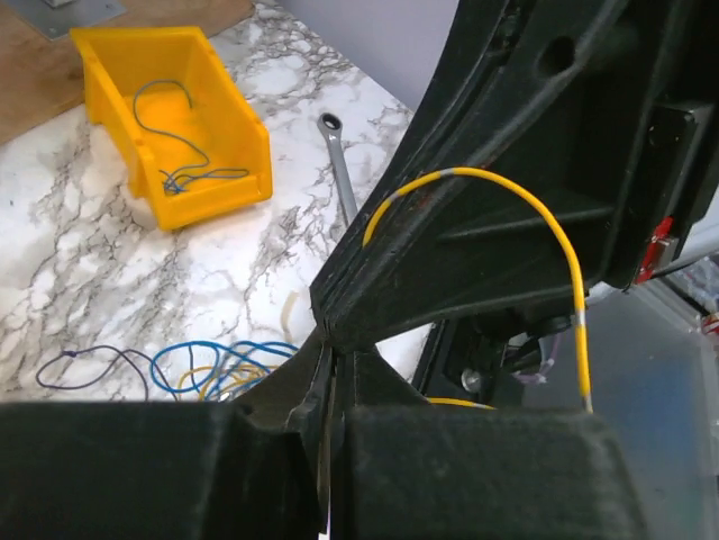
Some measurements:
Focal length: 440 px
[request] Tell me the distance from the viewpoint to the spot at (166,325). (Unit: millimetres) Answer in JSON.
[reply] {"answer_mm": 382}
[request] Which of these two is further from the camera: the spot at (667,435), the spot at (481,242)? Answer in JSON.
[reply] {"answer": "spot at (667,435)"}
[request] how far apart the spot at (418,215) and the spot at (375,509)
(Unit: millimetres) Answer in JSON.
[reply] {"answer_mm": 79}
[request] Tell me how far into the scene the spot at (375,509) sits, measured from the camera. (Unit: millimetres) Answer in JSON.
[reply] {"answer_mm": 29}
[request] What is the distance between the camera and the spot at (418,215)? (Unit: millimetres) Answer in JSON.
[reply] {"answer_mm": 101}
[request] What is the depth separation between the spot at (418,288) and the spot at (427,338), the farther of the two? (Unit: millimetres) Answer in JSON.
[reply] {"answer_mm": 401}
